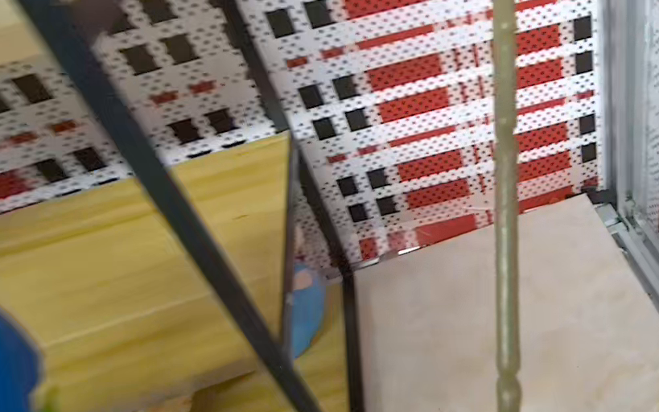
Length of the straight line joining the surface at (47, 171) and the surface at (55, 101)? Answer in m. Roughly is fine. 0.07 m
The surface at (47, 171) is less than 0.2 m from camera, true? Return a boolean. False
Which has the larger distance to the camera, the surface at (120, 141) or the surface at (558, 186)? The surface at (558, 186)
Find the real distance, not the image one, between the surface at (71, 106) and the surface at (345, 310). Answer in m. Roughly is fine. 0.27 m
